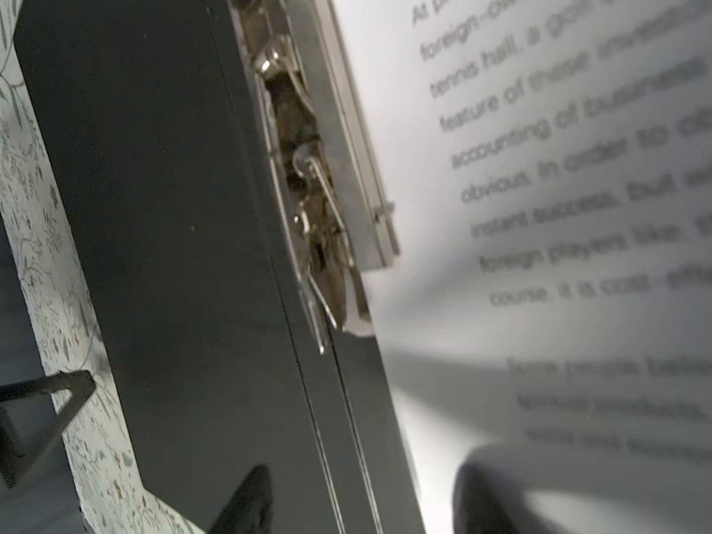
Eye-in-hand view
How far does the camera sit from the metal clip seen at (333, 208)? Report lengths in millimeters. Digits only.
106
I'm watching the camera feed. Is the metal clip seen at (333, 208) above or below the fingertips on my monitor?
above
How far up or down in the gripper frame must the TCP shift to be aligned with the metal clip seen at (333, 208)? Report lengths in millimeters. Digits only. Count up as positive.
+49
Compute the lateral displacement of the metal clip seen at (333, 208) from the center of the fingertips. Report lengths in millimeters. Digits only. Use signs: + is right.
-6
